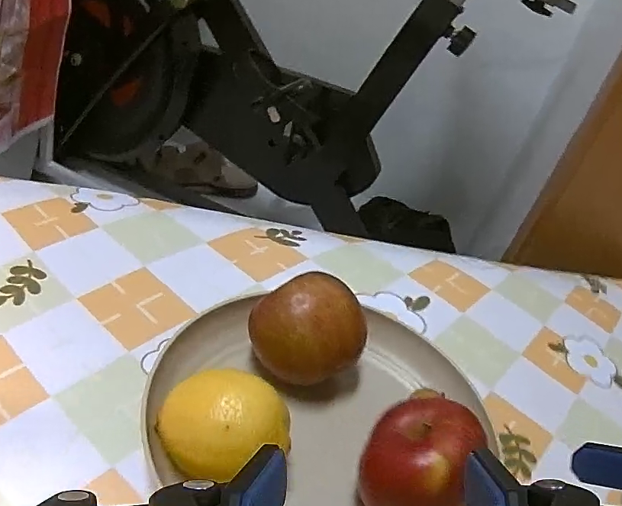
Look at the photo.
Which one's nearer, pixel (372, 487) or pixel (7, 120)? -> Pixel (372, 487)
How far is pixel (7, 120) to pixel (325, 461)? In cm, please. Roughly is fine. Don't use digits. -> Ninety-one centimetres
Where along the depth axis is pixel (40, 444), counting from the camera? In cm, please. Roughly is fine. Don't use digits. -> Twenty-five centimetres
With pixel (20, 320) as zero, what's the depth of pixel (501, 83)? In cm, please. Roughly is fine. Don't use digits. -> Eighty-one centimetres
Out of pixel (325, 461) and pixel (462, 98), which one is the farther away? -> Pixel (462, 98)
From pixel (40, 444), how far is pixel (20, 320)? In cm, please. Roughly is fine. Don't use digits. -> Nine centimetres
